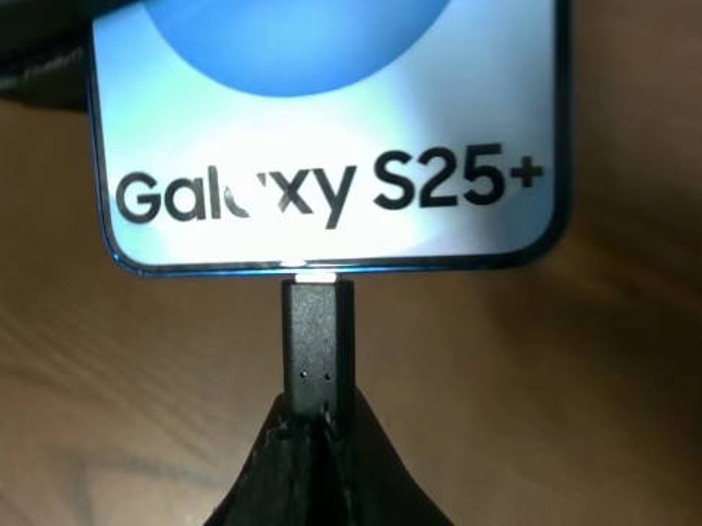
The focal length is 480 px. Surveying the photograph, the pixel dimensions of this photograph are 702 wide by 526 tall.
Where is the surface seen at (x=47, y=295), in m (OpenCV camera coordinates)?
(-0.204, 0.022, 0.300)

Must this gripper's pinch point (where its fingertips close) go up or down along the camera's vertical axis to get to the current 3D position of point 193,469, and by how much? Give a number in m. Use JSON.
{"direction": "down", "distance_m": 0.084}

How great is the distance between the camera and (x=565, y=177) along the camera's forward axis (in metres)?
0.072

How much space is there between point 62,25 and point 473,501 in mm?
266

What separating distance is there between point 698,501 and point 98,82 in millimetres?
309

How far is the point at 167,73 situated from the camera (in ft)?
0.237

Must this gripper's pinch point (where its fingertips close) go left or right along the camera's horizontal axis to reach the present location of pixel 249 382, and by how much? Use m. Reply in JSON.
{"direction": "left", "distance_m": 0.051}

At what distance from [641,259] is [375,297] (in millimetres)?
151

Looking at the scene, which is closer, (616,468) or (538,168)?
(538,168)

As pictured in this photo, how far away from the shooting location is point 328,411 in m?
0.078

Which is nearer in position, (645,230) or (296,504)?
(296,504)

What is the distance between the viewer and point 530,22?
69mm

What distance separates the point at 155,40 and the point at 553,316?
25.8cm

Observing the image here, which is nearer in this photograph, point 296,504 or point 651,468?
point 296,504

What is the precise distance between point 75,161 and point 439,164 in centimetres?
33.9

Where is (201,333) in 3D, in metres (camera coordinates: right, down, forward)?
(-0.093, 0.044, 0.286)

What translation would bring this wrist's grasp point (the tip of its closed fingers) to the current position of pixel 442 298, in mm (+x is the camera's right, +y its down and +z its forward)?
(62, -14, 189)

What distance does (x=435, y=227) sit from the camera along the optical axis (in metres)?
0.072

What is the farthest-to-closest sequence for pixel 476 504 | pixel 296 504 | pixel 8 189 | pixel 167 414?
pixel 8 189 → pixel 167 414 → pixel 476 504 → pixel 296 504

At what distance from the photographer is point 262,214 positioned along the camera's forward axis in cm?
7.4

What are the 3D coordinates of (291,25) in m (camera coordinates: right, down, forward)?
(-0.009, -0.035, 0.069)

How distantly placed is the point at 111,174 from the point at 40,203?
12.03 inches

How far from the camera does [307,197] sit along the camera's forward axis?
7.3cm

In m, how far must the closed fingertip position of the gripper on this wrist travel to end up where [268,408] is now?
0.188

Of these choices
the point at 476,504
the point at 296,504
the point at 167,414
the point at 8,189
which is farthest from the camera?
the point at 8,189

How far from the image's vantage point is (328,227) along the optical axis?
0.242ft

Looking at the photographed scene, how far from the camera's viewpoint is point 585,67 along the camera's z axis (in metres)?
0.321
